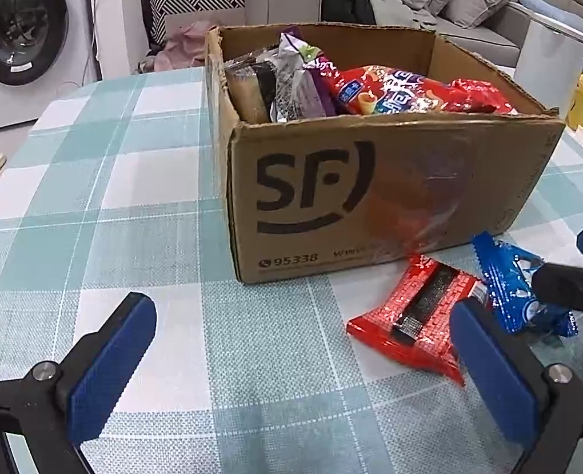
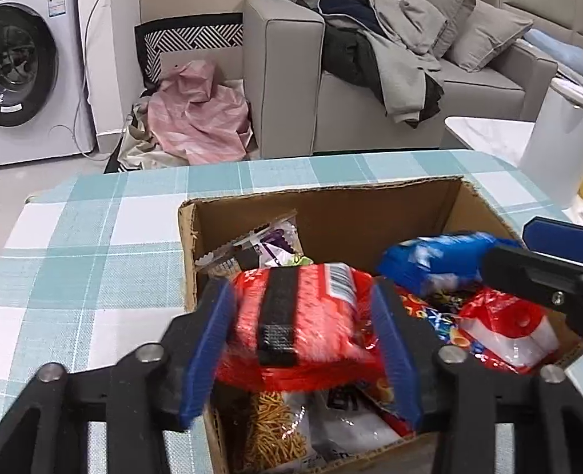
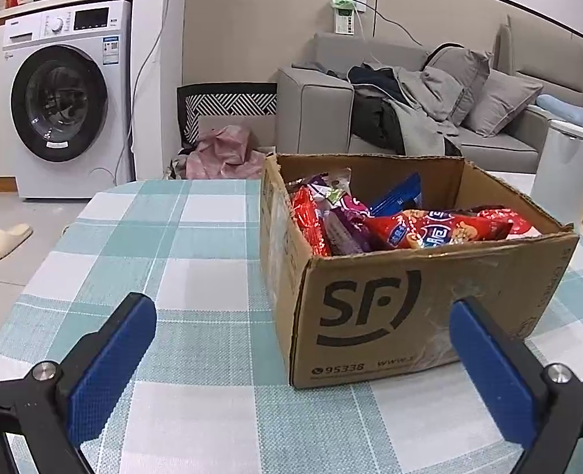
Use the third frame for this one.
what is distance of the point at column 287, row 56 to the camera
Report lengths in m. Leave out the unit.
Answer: 1.893
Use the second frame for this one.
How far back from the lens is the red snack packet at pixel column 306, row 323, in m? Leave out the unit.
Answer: 0.109
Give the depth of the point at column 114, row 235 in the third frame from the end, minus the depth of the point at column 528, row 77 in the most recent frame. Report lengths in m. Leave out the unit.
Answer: -1.782
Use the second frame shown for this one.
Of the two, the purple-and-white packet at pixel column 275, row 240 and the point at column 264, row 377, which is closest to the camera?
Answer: point at column 264, row 377
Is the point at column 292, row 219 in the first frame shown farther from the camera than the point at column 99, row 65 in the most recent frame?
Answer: No
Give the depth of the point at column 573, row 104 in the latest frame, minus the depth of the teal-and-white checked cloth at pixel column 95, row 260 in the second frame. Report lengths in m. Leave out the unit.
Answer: 1.832
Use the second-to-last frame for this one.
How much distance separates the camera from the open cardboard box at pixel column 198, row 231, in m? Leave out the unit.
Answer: 0.217
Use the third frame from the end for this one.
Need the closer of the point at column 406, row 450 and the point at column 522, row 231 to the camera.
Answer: point at column 406, row 450
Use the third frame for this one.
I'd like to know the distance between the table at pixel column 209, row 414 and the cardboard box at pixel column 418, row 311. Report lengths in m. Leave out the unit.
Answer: 0.151
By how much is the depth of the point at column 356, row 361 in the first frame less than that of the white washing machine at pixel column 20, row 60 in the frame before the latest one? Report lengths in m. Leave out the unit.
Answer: 0.824
